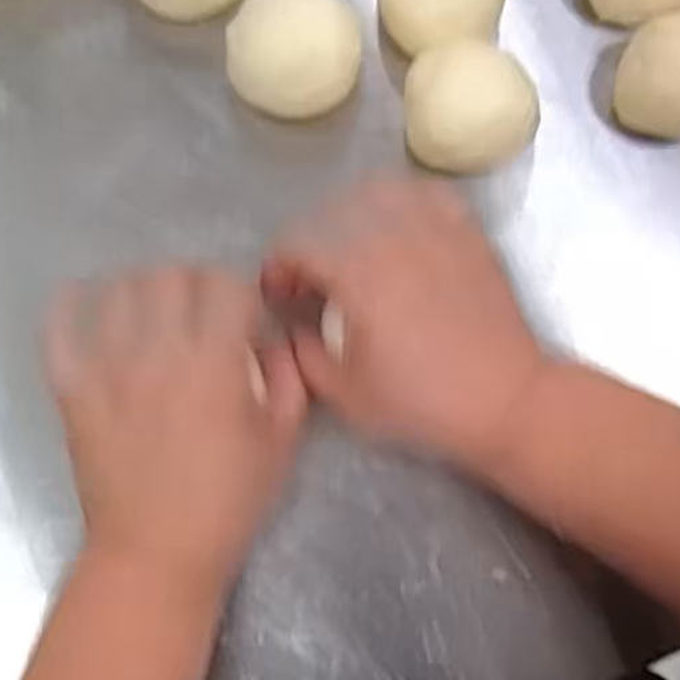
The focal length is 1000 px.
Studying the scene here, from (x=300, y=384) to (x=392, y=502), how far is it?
2.59 inches

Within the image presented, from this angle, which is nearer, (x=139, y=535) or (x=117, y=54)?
(x=139, y=535)

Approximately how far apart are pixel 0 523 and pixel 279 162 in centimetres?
20.3

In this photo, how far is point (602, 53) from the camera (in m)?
0.473

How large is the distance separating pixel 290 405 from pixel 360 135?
138 mm

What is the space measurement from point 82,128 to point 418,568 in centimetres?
25.4

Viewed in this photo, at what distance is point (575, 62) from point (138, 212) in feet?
0.719

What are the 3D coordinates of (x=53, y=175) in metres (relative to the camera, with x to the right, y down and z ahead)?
(-0.134, -0.077, 0.462)

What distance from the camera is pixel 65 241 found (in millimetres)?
454

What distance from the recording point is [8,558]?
423 mm

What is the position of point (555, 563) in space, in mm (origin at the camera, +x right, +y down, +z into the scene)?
(89, 93, 416)

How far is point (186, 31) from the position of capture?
474mm

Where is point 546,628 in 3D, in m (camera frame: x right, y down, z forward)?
(0.084, 0.118, 0.412)

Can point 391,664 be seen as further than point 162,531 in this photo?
Yes

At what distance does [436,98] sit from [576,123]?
78 mm

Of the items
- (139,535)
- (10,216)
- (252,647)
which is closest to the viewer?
(139,535)

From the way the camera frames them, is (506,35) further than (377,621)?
Yes

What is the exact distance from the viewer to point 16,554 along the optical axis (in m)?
0.423

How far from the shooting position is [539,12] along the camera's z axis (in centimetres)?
48.1

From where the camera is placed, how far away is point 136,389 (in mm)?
376

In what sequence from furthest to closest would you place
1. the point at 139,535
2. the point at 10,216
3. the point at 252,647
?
1. the point at 10,216
2. the point at 252,647
3. the point at 139,535

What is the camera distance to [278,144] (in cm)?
46.6

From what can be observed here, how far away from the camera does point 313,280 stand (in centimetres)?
39.5
